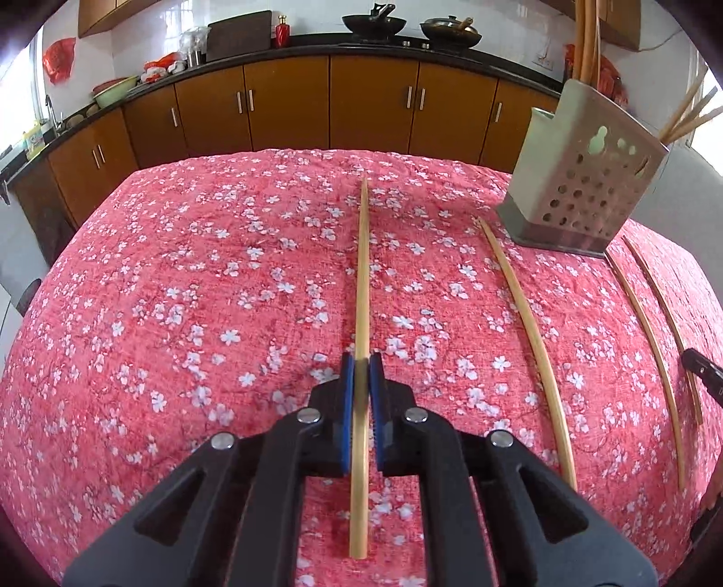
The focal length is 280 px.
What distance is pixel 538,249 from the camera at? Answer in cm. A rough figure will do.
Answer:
20
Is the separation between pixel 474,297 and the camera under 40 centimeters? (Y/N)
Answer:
Y
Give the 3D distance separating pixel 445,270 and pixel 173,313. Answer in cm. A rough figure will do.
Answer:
18
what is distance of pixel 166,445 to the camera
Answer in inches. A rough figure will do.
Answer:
4
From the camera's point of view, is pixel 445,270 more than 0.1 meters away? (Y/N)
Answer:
Y
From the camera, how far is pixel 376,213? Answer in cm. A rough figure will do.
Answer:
21
